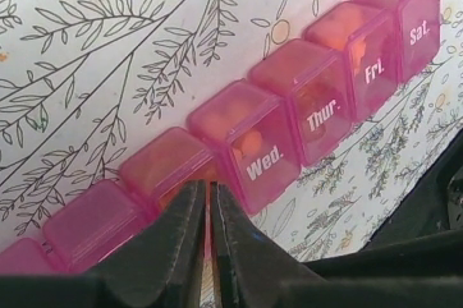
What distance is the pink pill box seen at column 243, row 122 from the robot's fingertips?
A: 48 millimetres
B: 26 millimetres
B: 26 millimetres
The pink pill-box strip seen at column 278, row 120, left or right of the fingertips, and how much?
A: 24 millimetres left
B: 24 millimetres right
B: 24 millimetres right
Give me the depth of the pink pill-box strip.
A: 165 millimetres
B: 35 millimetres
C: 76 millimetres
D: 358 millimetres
A: 165 millimetres
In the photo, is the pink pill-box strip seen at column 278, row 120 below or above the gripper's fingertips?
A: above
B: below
A: above
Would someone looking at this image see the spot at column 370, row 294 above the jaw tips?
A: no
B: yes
A: no
